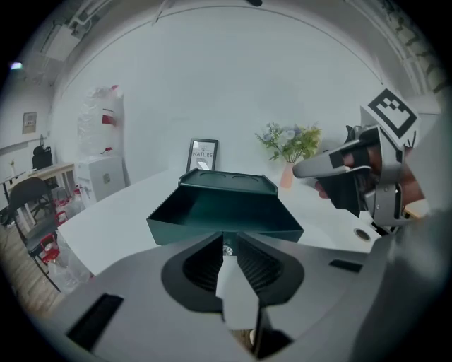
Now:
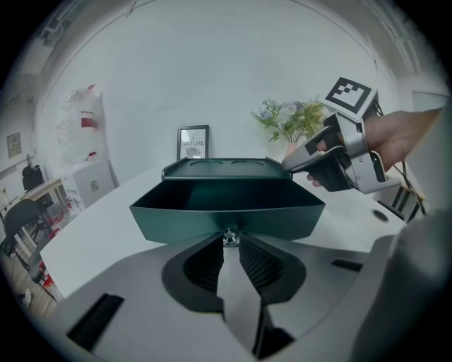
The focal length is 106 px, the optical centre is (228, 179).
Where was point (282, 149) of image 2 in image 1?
[281, 167]
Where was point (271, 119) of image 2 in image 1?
[272, 141]
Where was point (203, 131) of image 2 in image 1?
[213, 144]
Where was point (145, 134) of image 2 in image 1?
[160, 140]
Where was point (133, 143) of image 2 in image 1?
[148, 146]
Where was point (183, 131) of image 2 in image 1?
[195, 143]
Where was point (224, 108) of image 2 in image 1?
[232, 126]
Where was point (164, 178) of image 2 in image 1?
[180, 184]
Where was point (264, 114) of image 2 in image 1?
[266, 137]
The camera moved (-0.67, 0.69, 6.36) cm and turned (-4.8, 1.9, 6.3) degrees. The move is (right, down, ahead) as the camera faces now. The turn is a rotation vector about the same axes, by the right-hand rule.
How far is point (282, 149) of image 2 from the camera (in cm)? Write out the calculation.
Match in image 1: (281, 167)
Lens distortion: small
Corrected for the turn = (281, 167) rotated by (4.8, -1.9, -6.3) degrees = (275, 153)
Parallax in x = 275 - 282 = -7 px, too small to triangulate
Depth by eye ≈ 53.4 cm
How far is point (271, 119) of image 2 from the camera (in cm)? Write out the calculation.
Match in image 1: (272, 141)
Lens distortion: too large to triangulate
Depth by eye ≈ 37.6 cm
